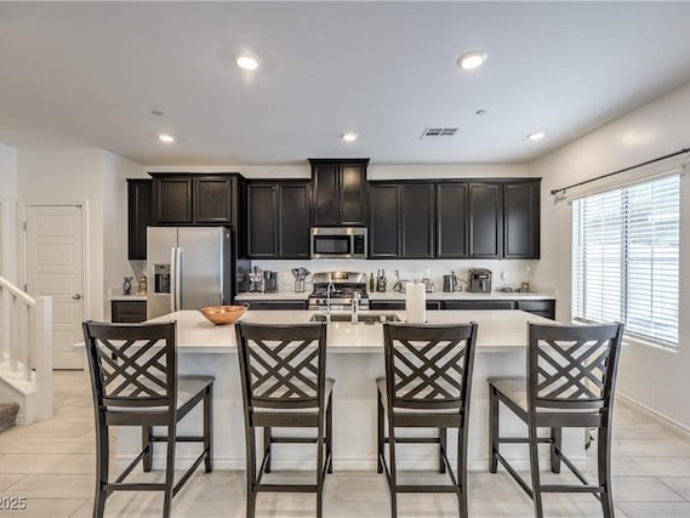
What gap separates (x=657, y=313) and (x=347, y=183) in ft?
11.3

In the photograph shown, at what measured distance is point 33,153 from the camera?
4218 mm

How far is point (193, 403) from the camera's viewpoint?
2.00m

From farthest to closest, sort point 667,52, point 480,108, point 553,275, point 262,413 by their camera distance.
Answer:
point 553,275 → point 480,108 → point 667,52 → point 262,413

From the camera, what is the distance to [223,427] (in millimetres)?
2300

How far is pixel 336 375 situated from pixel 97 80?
2705 mm

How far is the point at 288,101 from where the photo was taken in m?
2.84

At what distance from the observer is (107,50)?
2149 millimetres

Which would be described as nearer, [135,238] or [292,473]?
[292,473]

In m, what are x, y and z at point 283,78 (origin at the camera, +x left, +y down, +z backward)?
(0.44, -1.29, -2.48)

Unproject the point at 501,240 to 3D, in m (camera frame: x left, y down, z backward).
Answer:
(-2.12, -0.25, -4.70)

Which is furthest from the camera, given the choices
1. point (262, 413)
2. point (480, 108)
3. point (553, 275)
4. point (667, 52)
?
point (553, 275)

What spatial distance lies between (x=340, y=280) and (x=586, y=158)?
3.24 meters

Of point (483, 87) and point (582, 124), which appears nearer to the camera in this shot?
point (483, 87)

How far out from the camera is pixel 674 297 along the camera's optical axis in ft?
9.04

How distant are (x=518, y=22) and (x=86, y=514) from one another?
140 inches

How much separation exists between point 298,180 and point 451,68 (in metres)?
2.71

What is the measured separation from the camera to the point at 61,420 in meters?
2.97

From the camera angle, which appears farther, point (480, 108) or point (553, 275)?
point (553, 275)

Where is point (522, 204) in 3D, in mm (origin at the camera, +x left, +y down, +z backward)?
(-2394, -737, -4680)

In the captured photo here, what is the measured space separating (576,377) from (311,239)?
344cm

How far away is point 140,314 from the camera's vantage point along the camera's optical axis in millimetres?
4250

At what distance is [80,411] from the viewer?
315 centimetres
